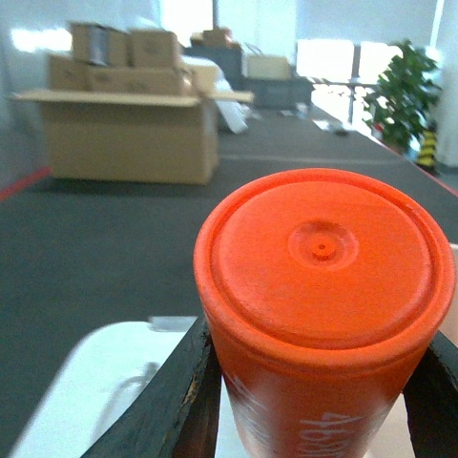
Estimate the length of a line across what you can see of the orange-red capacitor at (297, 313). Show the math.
Actual size ~ 4.1 cm
Endpoints: (205, 313), (447, 313)
Size in pixels = 447 - 205 = 242 px
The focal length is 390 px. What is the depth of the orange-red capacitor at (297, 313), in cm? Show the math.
Depth = focal length * actual size / size in pixels = 390 * 4.1 / 242 = 6.6 cm
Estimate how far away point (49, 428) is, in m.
0.385
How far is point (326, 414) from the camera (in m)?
0.069
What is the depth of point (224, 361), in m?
0.073
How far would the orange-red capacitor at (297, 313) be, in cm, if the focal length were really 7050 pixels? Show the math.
Depth = focal length * actual size / size in pixels = 7050 * 4.1 / 242 = 119.4 cm
